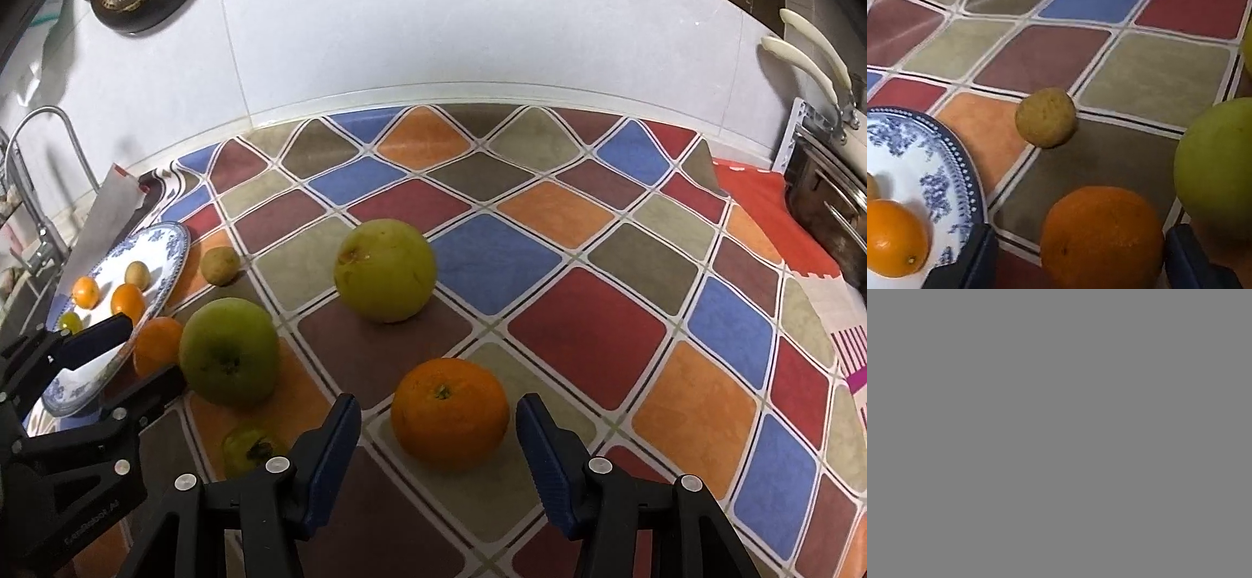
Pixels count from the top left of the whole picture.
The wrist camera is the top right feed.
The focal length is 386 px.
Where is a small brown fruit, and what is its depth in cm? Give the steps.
Position in the image: (1046, 117)
Opposite edges: (1018, 131), (1075, 107)
Span in the image = √((1075 − 1018)² + (131 − 107)²) = 62 px
Physical span ≈ 2.8 cm
Distance = focal length × physical span ÷ span in the image = 386 × 2.8 ÷ 62 = 17.4 cm
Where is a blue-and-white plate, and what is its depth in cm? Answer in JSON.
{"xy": [954, 147], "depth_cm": 17.5}
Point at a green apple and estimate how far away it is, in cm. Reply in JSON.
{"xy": [1239, 166], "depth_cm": 10.7}
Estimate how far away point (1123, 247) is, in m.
0.108
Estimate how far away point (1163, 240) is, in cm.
11.7
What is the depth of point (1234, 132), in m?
0.111
